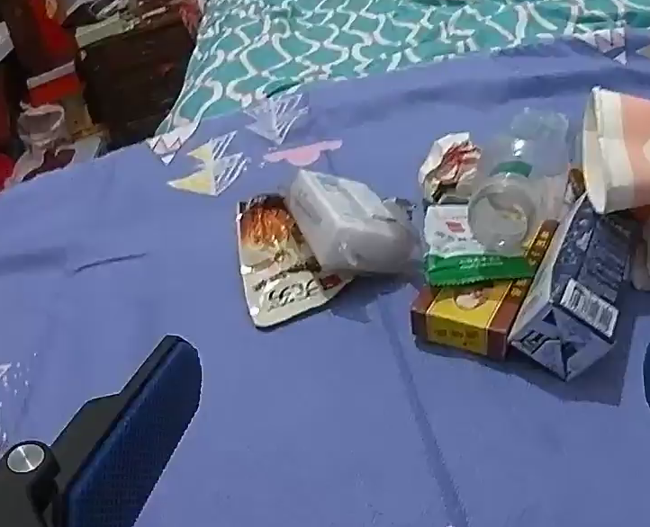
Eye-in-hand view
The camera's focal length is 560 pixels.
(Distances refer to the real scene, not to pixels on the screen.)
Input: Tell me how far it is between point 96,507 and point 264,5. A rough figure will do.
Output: 55 inches
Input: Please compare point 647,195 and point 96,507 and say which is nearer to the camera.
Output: point 96,507
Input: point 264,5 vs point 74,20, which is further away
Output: point 74,20
